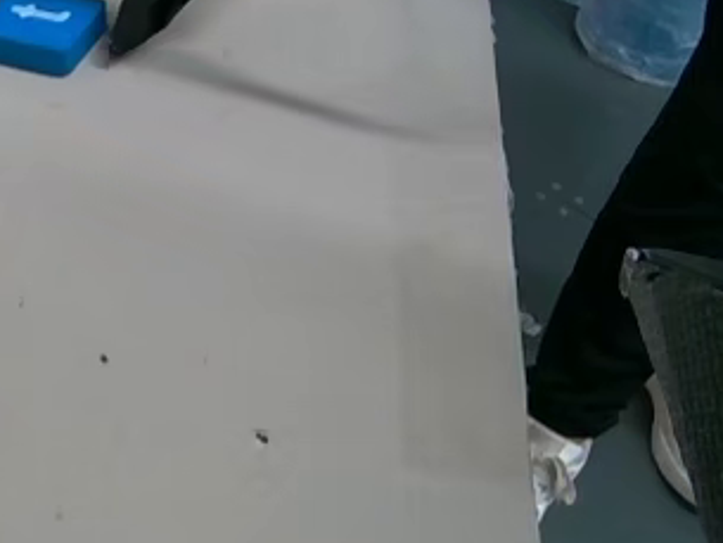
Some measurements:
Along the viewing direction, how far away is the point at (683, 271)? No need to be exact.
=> 10 centimeters.
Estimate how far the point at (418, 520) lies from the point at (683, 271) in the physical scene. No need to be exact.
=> 9 centimeters.
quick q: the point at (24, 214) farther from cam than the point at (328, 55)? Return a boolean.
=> False
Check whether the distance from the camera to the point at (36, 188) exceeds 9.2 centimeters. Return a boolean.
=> True
